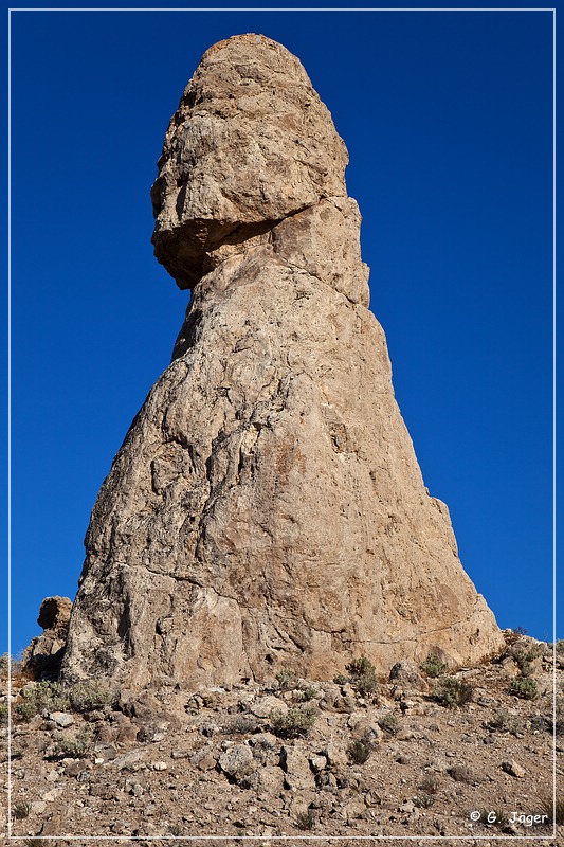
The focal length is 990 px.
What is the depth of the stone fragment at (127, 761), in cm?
984.4
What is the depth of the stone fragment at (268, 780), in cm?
942.2
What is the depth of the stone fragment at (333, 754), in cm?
980.5
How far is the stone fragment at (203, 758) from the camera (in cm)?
975.0
